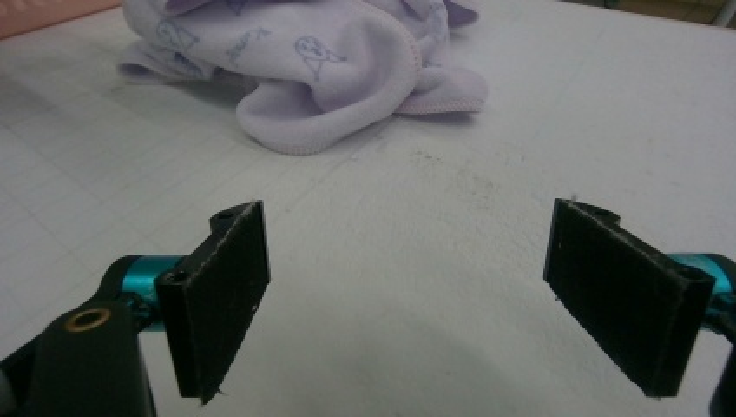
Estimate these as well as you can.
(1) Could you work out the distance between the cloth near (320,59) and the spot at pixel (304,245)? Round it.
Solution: ~0.11 meters
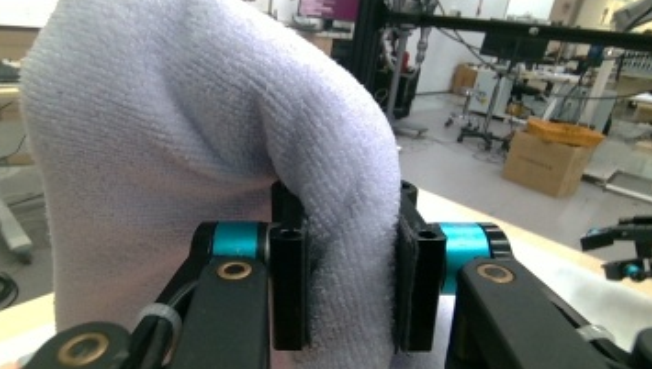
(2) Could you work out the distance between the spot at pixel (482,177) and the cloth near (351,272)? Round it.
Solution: ~3.16 meters
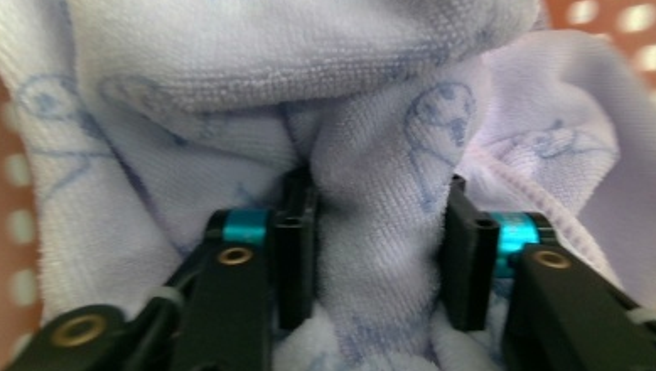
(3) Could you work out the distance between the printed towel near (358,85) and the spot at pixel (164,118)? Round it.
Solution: ~0.04 meters
